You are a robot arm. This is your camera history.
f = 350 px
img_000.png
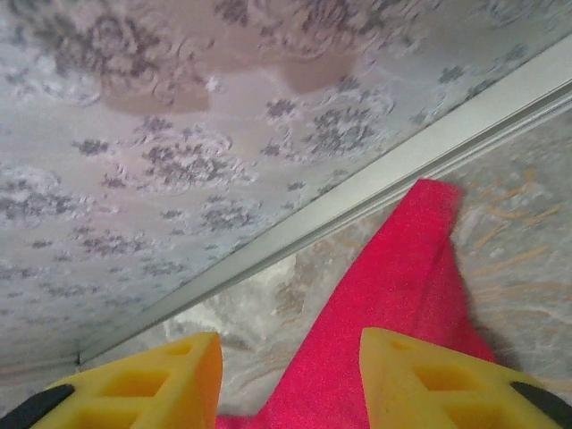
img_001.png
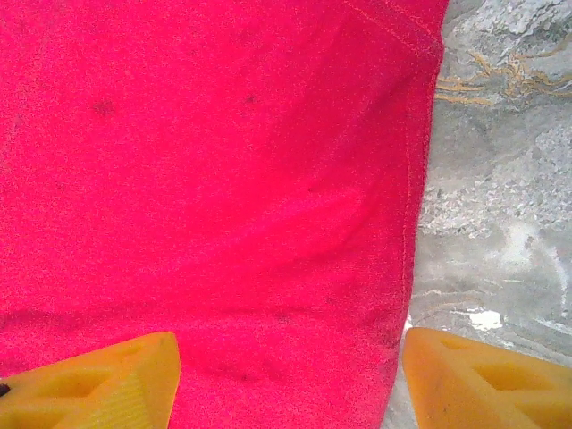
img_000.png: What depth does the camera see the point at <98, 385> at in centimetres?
The depth is 6.5 centimeters.
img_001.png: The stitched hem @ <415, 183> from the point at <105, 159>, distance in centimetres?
Looks like 15.0 centimeters.
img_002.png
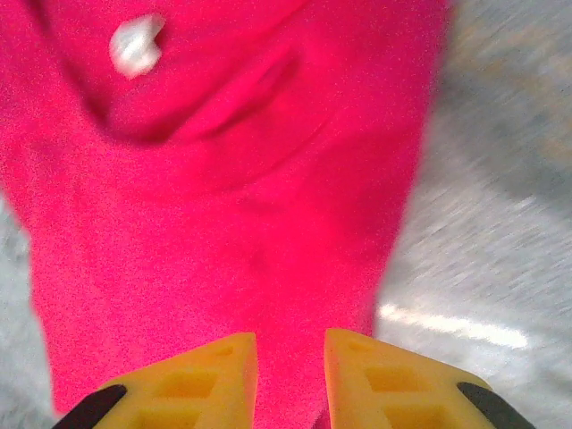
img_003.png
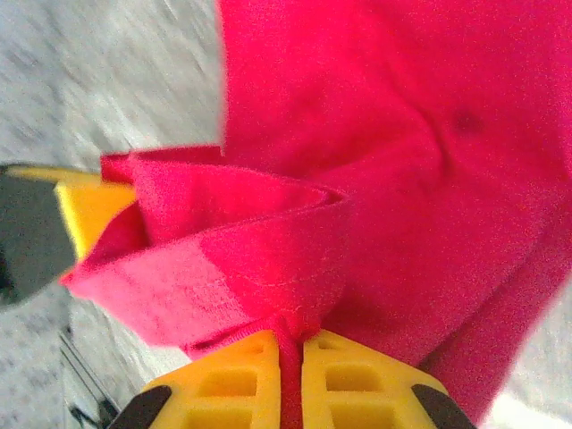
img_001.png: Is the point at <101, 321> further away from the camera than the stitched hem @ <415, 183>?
yes
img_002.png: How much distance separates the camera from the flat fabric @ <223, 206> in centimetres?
Estimated at 15.2 centimeters.
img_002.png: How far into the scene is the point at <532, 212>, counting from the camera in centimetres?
Roughly 11.2 centimeters.
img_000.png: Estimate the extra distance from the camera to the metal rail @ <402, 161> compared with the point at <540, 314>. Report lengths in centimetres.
The metal rail @ <402, 161> sits 5.6 centimeters further back.
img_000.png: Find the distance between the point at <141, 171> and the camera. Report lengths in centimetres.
18.1 centimeters from the camera.
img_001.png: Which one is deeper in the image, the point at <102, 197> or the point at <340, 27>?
That's the point at <102, 197>.
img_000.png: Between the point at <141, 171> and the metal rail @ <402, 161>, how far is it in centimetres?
That's roughly 14.6 centimeters.
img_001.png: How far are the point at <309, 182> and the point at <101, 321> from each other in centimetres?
14.5 centimeters or so.
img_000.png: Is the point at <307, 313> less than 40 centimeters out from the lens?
yes
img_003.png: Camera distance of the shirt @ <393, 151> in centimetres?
17.3 centimeters or so.
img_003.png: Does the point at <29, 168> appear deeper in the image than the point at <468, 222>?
yes
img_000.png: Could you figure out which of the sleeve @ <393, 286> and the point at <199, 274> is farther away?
The point at <199, 274> is the more distant one.
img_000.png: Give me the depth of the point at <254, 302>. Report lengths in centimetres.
Approximately 28.9 centimeters.
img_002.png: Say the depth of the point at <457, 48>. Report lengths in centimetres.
Its depth is about 10.8 centimeters.
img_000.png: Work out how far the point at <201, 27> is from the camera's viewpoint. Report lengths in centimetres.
Somewhere near 11.5 centimeters.
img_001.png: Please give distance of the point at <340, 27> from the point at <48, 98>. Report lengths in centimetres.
My estimate is 15.0 centimeters.
